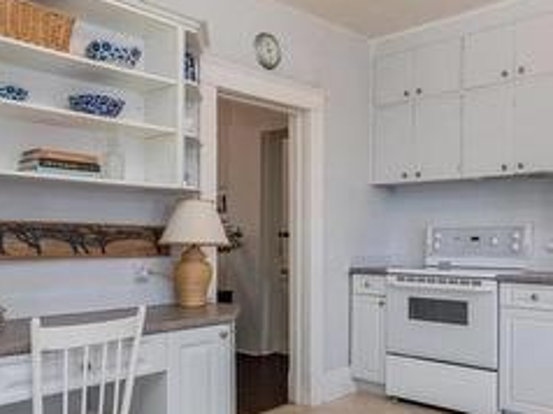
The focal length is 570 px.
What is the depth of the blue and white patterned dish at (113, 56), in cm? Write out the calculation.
Edge pixels: (84, 48), (141, 58)
Real span ≈ 26.8 cm
Apparent span = √((141 - 84)² + (58 - 48)²) = 58 px
Depth = focal length × real span / apparent span = 570 × 26.8 / 58 = 263.4 cm
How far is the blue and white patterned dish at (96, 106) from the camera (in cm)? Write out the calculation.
Edge pixels: (67, 100), (124, 108)
Real span ≈ 25.6 cm
Apparent span = √((124 - 67)² + (108 - 100)²) = 58 px
Depth = focal length × real span / apparent span = 570 × 25.6 / 58 = 251.6 cm
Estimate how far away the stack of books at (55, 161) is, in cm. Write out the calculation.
Edge pixels: (18, 159), (101, 164)
Real span ≈ 34.5 cm
Apparent span = √((101 - 18)² + (164 - 159)²) = 83 px
Depth = focal length × real span / apparent span = 570 × 34.5 / 83 = 236.9 cm
